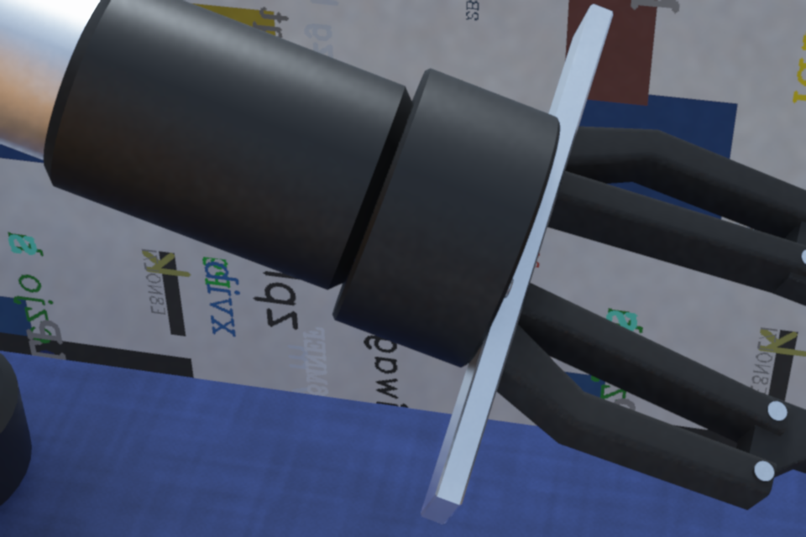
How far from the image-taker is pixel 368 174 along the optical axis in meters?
0.349

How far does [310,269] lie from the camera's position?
0.362 metres

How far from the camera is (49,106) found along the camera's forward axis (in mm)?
353

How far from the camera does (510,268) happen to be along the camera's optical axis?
0.346m

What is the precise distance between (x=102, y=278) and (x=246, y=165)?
0.537 meters

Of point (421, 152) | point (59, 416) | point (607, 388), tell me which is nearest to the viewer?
point (421, 152)

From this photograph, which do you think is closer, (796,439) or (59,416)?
(796,439)

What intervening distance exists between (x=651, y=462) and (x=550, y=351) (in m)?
0.035

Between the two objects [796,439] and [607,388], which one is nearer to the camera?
[796,439]

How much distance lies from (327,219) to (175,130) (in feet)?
0.123

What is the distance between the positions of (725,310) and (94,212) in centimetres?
32.5

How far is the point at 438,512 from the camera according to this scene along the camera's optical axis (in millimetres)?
347

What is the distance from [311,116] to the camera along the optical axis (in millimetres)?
350

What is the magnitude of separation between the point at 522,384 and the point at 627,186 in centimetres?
41.6

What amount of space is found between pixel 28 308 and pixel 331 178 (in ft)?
1.911

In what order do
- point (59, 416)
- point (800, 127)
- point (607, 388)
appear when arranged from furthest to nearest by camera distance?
1. point (607, 388)
2. point (800, 127)
3. point (59, 416)

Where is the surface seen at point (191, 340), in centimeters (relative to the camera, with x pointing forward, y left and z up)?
(88.6, 11.5, -3.9)

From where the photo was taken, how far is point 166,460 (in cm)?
54.3

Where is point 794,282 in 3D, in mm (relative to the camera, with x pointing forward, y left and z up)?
(383, -93, -3)

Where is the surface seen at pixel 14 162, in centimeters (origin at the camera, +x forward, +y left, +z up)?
(83.0, 19.9, 5.4)

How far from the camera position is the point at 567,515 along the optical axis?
0.522 metres

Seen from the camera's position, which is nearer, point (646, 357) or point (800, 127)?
point (646, 357)

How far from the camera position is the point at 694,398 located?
1.195 feet
